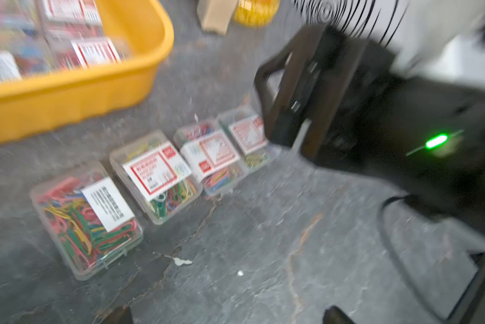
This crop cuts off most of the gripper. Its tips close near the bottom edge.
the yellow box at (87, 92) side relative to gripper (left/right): left
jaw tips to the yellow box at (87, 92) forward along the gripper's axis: 13cm
